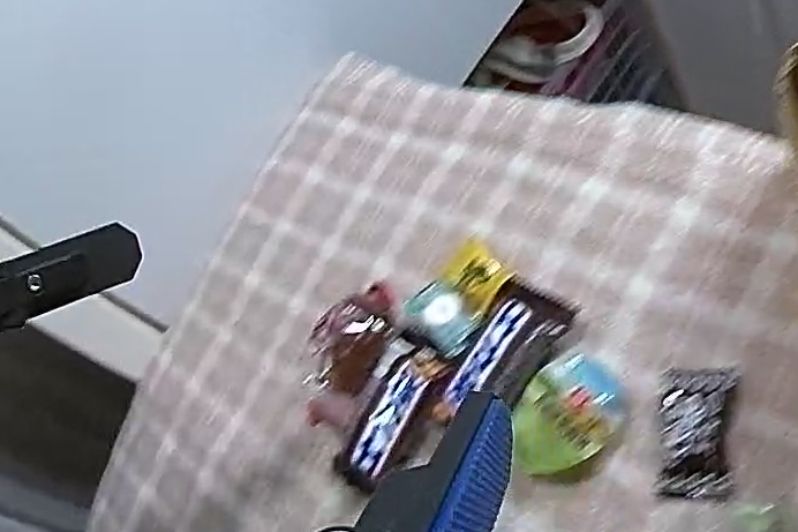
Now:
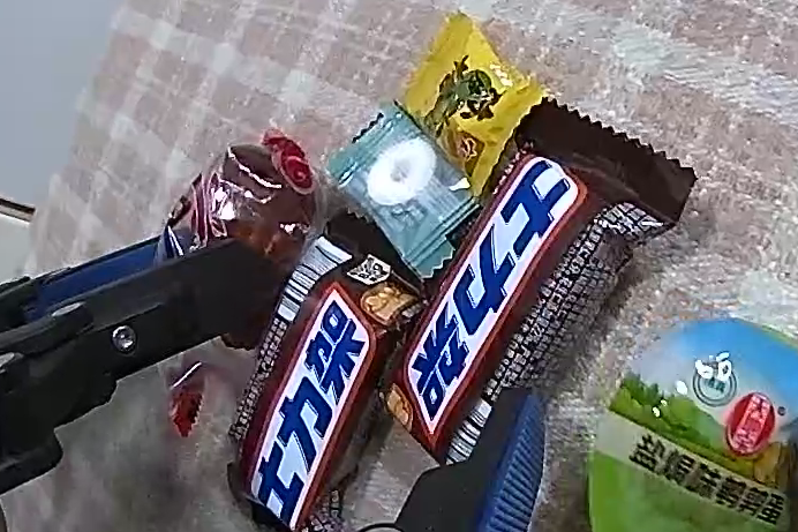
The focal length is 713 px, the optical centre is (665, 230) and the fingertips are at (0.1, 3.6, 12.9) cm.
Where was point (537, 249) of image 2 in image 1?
[510, 340]
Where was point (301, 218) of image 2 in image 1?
[387, 330]
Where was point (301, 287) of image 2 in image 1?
[386, 362]
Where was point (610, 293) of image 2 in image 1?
[542, 359]
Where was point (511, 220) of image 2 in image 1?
[497, 328]
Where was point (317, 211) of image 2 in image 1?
[396, 327]
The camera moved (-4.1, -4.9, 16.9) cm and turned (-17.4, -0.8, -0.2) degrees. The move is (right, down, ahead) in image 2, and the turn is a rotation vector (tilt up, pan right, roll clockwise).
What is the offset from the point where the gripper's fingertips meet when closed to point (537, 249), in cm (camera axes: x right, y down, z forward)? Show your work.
In image 1: (510, 340)
Lens distortion: small
Without the rotation = (510, 340) rotated by (17.4, 0.8, 0.2) degrees = (521, 121)
Disparity in y = 121 - 249 = -128 px
Pixels from centre = 121 - 230 = -109 px
Depth = (focal length · move down - pixels from centre · move ahead) / disparity = (713 · (-4.9) - (-109) · 16.9) / (-128) = (-3493.7 - (-1842.1)) / (-128) = -1651.6 / (-128) = 12.9 cm
Right of the camera = (x - centre x) · depth / focal length = (537 - 665) · 12.9 / 713 = -2.3 cm
Down from the camera = (y - centre y) · depth / focal length = (249 - 230) · 12.9 / 713 = 0.3 cm
Offset = (right, down, depth) - fingertips = (-2.3, 0.3, 12.9) - (0.1, 3.6, 12.9) = (-2.4, -3.3, 0.0) cm
Would the fingertips close on that exact spot? no
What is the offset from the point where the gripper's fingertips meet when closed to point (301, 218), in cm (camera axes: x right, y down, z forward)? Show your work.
In image 1: (387, 330)
Lens distortion: too large to triangulate
Depth ≈ 15.0 cm
Right of the camera ≈ -8.4 cm
Down from the camera ≈ -0.3 cm
Offset = (right, down, depth) - fingertips = (-8.4, -0.3, 15.0) - (0.1, 3.6, 12.9) = (-8.5, -3.9, 2.1) cm
Would the fingertips close on that exact spot? no
